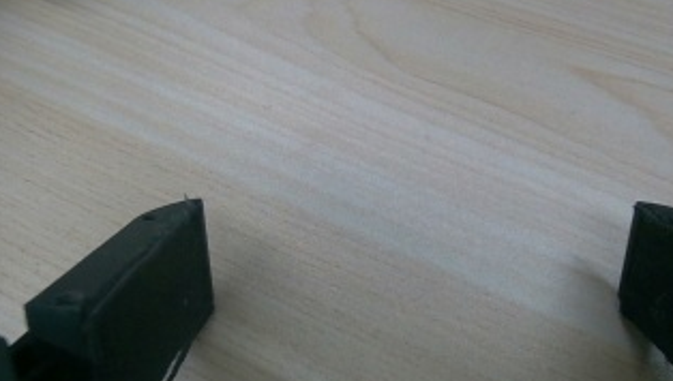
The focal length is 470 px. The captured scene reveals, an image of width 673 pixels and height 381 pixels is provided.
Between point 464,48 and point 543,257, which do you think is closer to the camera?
point 543,257

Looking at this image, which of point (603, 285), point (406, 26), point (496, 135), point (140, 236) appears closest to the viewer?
point (140, 236)

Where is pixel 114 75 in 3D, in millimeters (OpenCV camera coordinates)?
(-62, -32, 135)

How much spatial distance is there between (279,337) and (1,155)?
0.287 feet

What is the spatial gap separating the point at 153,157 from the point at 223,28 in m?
0.046

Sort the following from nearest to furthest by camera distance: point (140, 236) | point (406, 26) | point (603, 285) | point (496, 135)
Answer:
point (140, 236)
point (603, 285)
point (496, 135)
point (406, 26)

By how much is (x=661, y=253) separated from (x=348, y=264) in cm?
5.9

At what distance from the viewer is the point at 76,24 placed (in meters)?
0.146

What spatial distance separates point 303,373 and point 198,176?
2.11 inches

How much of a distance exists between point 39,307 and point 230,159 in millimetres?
65

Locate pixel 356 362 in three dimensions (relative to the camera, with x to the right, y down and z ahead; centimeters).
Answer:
(0.4, 3.5, 9.3)

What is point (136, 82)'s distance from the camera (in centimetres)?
13.3

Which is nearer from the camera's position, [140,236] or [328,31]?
[140,236]

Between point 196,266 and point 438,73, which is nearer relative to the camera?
point 196,266

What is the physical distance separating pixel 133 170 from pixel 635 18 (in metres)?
0.148

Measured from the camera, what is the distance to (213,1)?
0.482 feet

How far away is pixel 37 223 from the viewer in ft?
0.374

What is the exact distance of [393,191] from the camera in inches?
4.37

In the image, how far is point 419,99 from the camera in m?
0.123

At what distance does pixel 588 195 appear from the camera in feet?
0.349

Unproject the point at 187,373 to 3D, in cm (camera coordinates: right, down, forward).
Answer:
(-2.9, 3.6, 9.5)

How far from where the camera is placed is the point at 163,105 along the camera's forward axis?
12.8 cm

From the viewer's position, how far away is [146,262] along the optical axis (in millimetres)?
68
